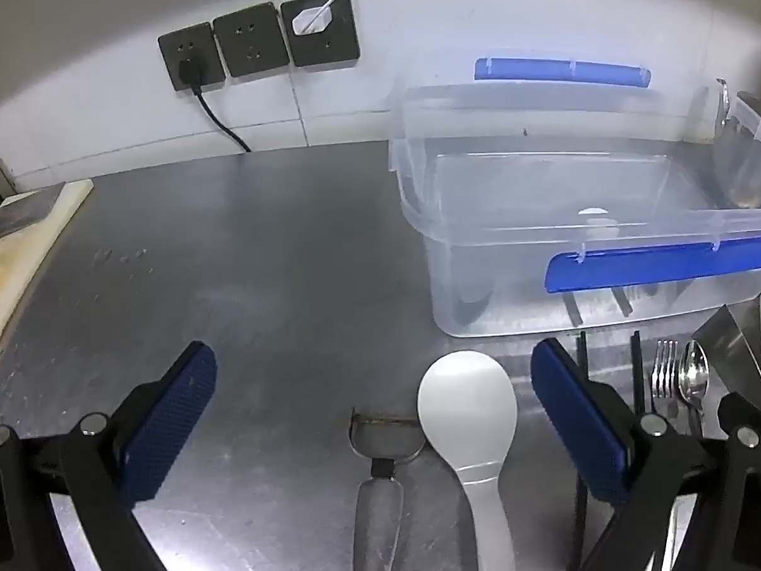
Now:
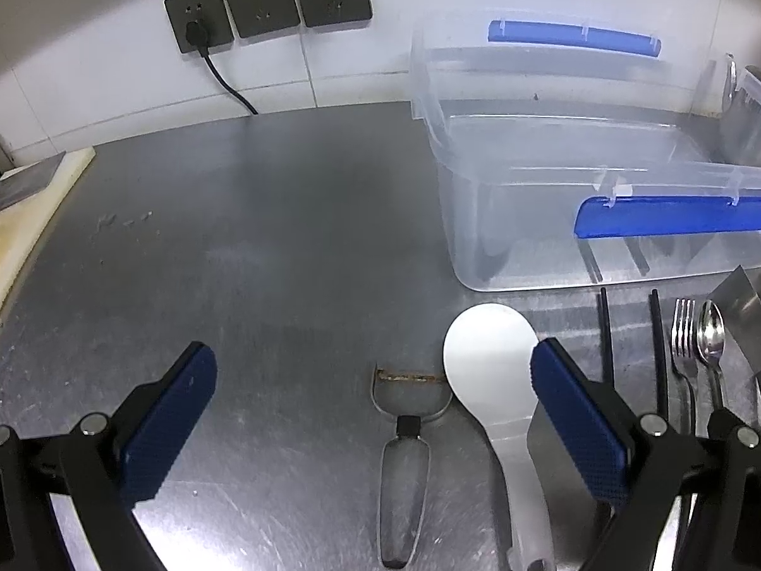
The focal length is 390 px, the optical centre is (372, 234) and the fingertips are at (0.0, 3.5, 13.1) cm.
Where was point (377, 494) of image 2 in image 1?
[351, 530]
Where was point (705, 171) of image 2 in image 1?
[684, 218]
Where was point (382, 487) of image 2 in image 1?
[356, 523]
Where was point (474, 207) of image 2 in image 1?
[448, 264]
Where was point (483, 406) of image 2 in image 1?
[455, 451]
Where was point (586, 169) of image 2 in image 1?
[558, 227]
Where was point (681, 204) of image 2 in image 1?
[659, 253]
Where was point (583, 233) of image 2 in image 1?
[554, 287]
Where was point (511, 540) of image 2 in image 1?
out of view
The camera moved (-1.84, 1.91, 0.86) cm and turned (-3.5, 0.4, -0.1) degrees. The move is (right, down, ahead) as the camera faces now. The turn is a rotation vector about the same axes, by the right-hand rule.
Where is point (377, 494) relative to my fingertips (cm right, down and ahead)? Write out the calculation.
Match in image 1: (351, 530)
Lens distortion: too large to triangulate
Estimated depth: about 20.7 cm
Right of the camera: about 0.3 cm
Down from the camera: about 16.5 cm
Offset = (right, down, depth) - fingertips = (0.3, 16.5, 20.7) - (0.0, 3.5, 13.1) = (0.3, 13.0, 7.6) cm
Between the fingers? no
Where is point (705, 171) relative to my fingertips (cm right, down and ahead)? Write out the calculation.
Match in image 1: (684, 218)
Lens distortion: too large to triangulate
Estimated depth: about 17.0 cm
Right of the camera: about 20.2 cm
Down from the camera: about -3.9 cm
Offset = (right, down, depth) - fingertips = (20.2, -3.9, 17.0) - (0.0, 3.5, 13.1) = (20.2, -7.4, 3.9) cm
Between the fingers? no
